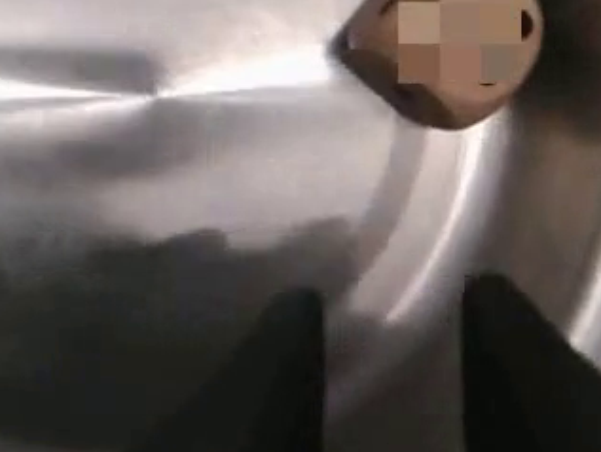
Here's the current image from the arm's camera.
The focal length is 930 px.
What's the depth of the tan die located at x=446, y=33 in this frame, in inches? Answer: Around 6.8 inches.
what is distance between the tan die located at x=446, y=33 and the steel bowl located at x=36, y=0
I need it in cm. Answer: Around 7.9 centimetres.
